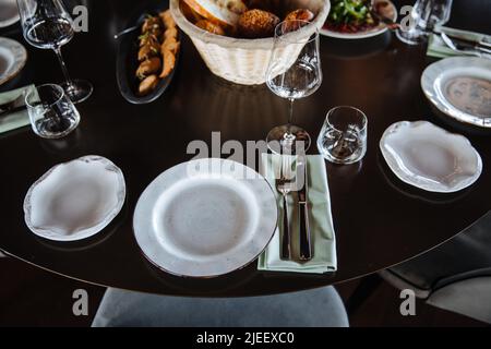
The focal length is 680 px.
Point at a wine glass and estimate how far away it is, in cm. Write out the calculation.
Pixel: (292, 80)
Endpoints: (287, 149), (297, 20)
Size in the image = √((297 − 287)² + (149 − 20)²) = 129 px
Physical size ≈ 23.5 cm
Distance = focal length × physical size ÷ size in the image = 680 × 23.5 ÷ 129 = 123.9 cm
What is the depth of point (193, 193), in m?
1.20
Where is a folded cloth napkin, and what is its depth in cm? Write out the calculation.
Pixel: (315, 221)
Endpoints: (304, 272), (307, 156)
Size in the image = √((307 − 304)² + (272 − 156)²) = 116 px
Physical size ≈ 19.6 cm
Distance = focal length × physical size ÷ size in the image = 680 × 19.6 ÷ 116 = 114.9 cm
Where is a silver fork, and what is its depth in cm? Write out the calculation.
Pixel: (285, 191)
Endpoints: (284, 156), (286, 259)
Size in the image = √((286 − 284)² + (259 − 156)²) = 103 px
Physical size ≈ 18.3 cm
Distance = focal length × physical size ÷ size in the image = 680 × 18.3 ÷ 103 = 120.8 cm
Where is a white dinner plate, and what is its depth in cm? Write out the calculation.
Pixel: (205, 218)
Endpoints: (134, 232), (275, 203)
Size in the image = √((275 − 134)² + (232 − 203)²) = 144 px
Physical size ≈ 24.6 cm
Distance = focal length × physical size ÷ size in the image = 680 × 24.6 ÷ 144 = 116.2 cm
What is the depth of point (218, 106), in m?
1.35
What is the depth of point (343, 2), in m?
1.48
